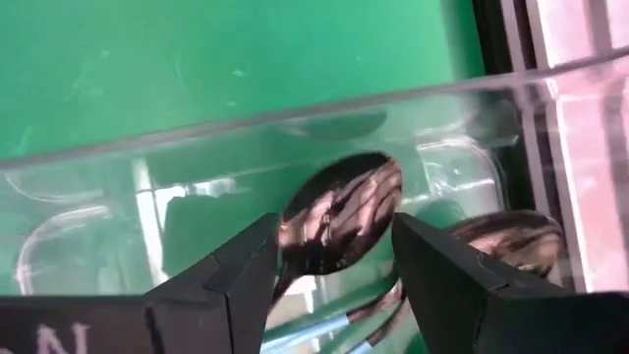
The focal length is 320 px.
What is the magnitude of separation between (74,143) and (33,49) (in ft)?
0.143

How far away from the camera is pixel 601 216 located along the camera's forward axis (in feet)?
0.534

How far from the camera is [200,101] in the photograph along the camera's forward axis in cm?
14.7

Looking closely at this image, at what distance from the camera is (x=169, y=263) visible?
5.71 inches

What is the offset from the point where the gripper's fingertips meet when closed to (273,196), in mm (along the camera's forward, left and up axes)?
(42, 29, 9)

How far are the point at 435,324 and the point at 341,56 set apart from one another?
12.4 cm

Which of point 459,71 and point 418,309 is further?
point 459,71

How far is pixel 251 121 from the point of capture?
150 mm

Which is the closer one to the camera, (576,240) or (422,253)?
(422,253)

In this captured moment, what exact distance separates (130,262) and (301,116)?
102 millimetres

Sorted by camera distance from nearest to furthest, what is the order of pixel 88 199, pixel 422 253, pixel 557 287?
pixel 557 287, pixel 422 253, pixel 88 199

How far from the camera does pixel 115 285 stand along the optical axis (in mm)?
142

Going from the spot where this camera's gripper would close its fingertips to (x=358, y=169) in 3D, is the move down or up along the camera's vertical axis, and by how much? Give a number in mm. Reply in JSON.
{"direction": "up", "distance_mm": 21}

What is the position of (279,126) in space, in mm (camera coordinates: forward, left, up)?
(152, 16, 23)

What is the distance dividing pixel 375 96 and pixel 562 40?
9.6 cm

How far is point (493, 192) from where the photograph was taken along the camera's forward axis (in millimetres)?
164

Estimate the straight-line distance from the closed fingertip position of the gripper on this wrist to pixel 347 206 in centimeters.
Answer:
1.3

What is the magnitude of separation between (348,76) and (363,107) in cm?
1.7

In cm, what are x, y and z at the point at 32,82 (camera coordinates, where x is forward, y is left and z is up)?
(13.8, 12.2, 4.1)

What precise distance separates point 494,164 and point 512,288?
12.0 centimetres

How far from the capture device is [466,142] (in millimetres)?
163

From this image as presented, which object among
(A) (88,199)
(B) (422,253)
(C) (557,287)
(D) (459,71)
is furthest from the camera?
(D) (459,71)

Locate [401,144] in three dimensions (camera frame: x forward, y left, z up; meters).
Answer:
(0.159, -0.044, 0.016)

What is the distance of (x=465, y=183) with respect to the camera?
163 mm

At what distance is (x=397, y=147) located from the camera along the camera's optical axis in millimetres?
159

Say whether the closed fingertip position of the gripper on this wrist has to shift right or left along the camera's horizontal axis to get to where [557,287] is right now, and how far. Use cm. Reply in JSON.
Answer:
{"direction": "right", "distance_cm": 3.8}
